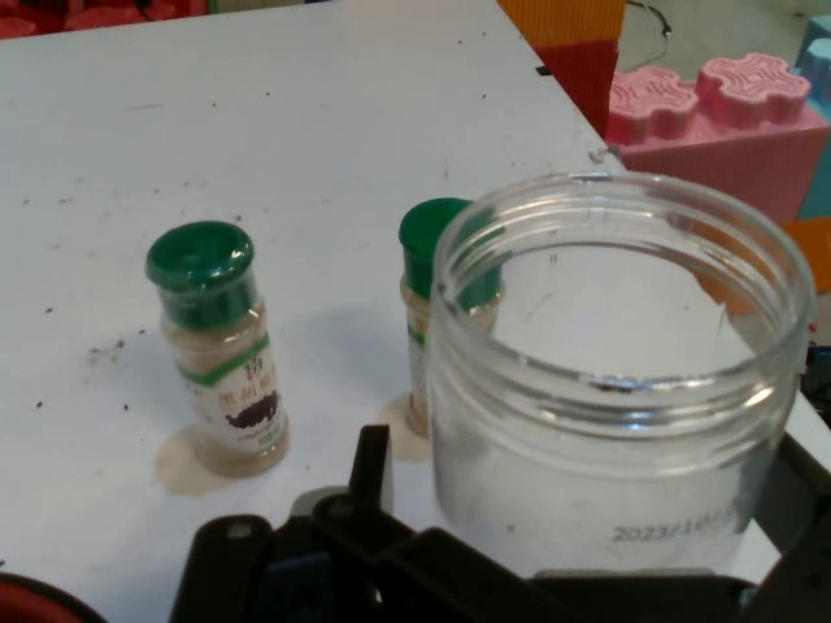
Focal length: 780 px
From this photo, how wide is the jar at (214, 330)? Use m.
Approximately 0.033 metres.
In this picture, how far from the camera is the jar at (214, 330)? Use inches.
The depth is 10.7 inches.
